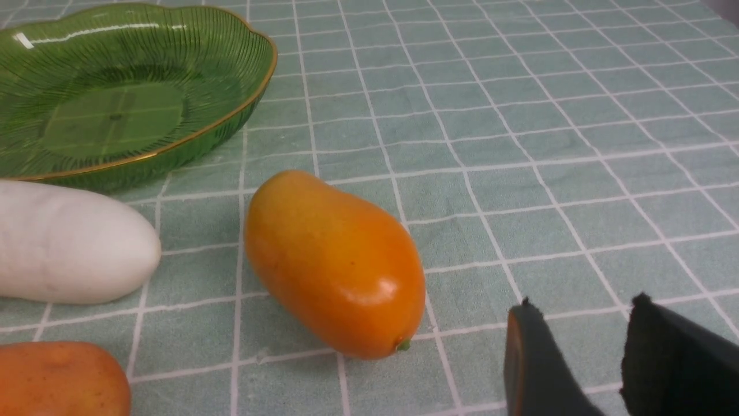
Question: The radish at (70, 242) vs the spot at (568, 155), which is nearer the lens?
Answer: radish at (70, 242)

